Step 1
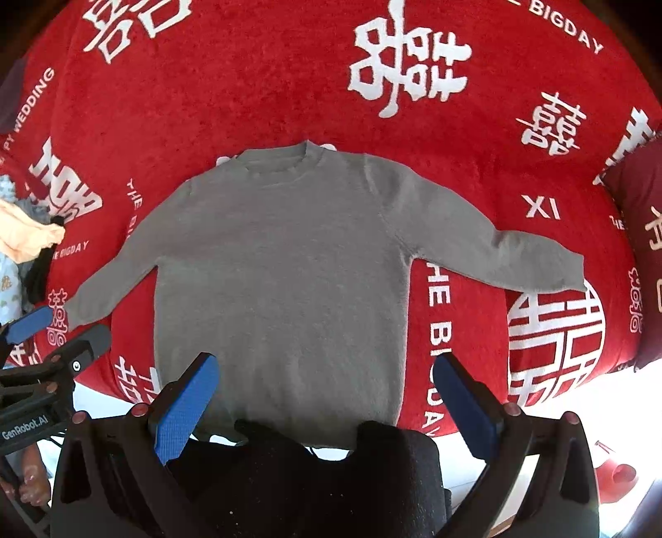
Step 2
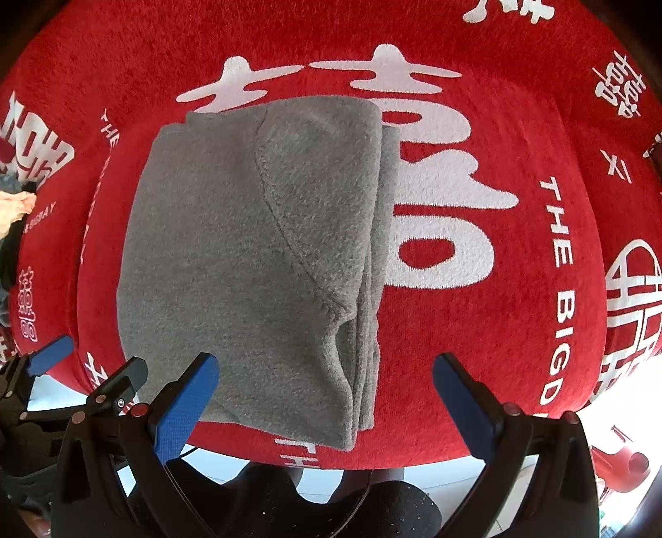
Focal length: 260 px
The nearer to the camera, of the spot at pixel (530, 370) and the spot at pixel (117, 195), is the spot at pixel (530, 370).
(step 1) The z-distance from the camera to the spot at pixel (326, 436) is 337 millimeters.
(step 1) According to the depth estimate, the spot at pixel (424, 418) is 340 millimeters from the camera.
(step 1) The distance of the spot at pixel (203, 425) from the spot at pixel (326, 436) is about 211 millimeters.
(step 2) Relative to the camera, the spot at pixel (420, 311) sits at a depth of 188 millimeters.
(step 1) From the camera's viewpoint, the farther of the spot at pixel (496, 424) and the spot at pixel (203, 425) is the spot at pixel (203, 425).
